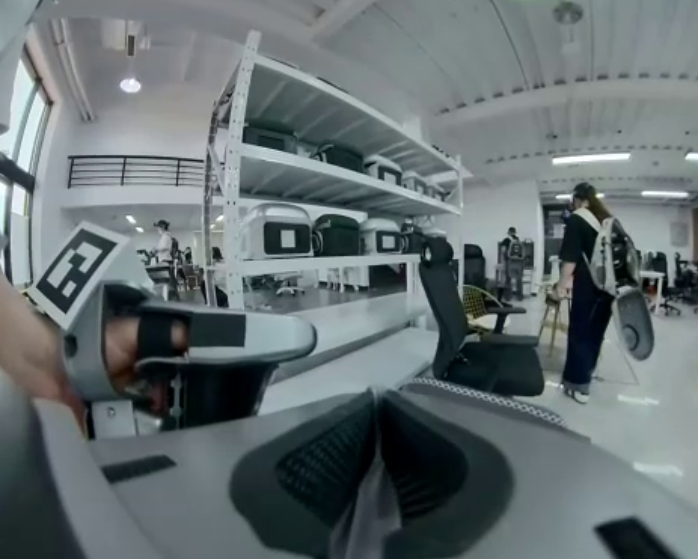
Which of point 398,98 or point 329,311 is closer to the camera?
point 329,311

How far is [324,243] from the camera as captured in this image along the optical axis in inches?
47.72

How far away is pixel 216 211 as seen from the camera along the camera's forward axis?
18.839ft

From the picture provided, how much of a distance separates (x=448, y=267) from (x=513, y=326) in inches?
83.73

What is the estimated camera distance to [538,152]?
2885 millimetres

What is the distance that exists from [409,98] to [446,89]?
45.2 cm

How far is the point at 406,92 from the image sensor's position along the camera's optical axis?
2.096 metres

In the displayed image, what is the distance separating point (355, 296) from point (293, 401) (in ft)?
9.734

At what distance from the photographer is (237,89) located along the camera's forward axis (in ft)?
2.231

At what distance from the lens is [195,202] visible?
547.9cm

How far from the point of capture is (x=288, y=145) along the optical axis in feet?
3.216

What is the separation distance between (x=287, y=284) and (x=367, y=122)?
3.662 metres

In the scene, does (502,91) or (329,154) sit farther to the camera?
(502,91)

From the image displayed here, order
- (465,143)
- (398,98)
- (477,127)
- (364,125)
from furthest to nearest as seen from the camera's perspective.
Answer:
(465,143) > (477,127) > (398,98) > (364,125)

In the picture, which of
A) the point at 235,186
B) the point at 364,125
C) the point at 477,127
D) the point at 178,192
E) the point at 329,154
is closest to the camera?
the point at 235,186

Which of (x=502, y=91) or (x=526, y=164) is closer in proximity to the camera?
(x=502, y=91)

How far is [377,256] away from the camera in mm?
1231

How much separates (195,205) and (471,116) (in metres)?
6.746

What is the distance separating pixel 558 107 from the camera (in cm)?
166.8

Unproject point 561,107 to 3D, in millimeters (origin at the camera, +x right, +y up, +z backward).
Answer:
(2506, 2142, -1644)

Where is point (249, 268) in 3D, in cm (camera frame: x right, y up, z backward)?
(-35.4, 3.7, -79.4)

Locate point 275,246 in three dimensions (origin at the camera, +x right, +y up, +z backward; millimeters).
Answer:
(-331, 146, -1005)

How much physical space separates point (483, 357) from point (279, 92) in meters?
1.771
